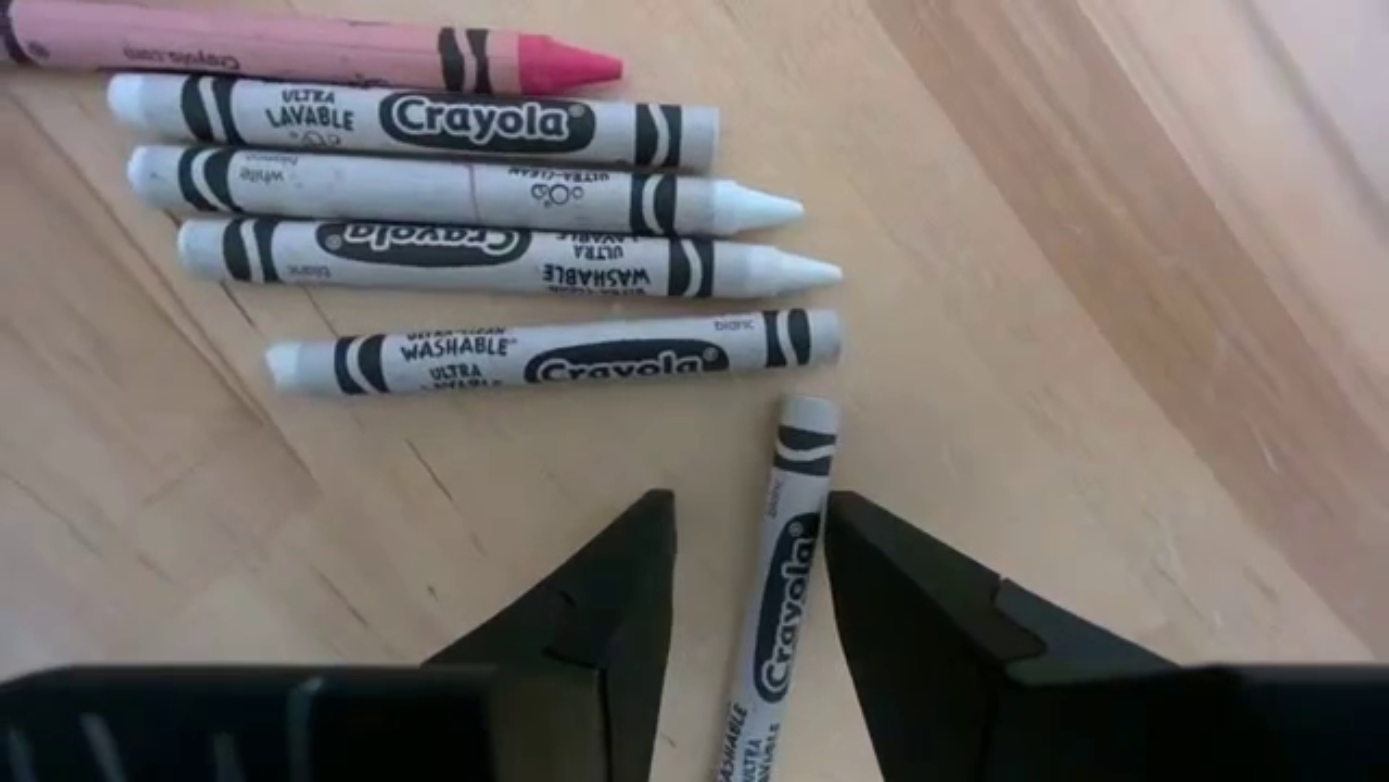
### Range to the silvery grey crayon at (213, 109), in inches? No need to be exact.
4 in.

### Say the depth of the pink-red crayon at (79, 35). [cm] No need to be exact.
9 cm.

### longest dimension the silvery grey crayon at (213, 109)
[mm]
81 mm.

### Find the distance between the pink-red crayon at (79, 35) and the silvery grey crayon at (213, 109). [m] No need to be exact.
0.02 m.

